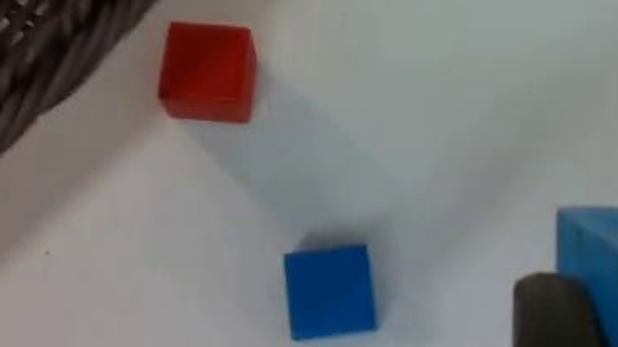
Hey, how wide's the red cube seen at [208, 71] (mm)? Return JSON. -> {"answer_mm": 33}
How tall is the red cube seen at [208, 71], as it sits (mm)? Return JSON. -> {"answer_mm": 28}
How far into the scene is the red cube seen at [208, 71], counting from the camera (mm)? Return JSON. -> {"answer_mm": 363}
